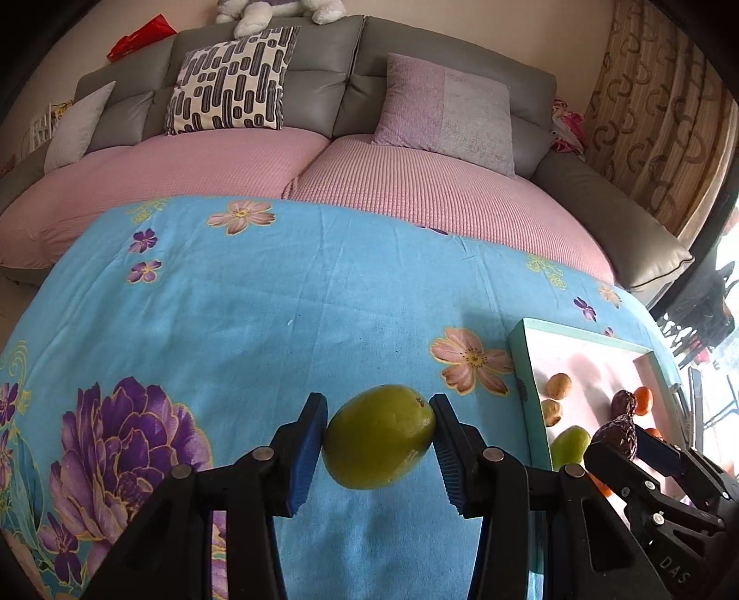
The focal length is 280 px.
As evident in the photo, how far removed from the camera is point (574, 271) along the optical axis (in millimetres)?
398

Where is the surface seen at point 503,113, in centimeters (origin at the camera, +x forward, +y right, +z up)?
(59.8, 38.1, 62.7)

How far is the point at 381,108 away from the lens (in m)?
0.676

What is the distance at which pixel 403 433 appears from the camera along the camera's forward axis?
91mm

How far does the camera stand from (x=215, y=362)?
19.1cm

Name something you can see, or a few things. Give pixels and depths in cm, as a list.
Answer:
- blue flowered cloth (277,323): 22.6 cm
- green fruit (379,436): 9.1 cm
- tray (522,369): 22.4 cm

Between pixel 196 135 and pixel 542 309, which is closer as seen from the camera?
pixel 542 309

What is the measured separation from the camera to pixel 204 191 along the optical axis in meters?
0.371

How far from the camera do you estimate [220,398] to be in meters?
0.175

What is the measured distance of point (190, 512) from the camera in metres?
0.048

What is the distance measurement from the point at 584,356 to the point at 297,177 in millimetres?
566

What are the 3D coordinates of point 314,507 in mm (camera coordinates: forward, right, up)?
(143, -36, -110)

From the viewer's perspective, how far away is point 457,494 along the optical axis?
6.8 cm

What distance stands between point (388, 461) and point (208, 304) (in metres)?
0.212

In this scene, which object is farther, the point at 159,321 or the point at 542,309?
the point at 542,309

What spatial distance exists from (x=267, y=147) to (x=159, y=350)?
0.535 meters

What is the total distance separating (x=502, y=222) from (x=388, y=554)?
1.637ft

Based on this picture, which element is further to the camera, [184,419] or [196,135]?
[196,135]
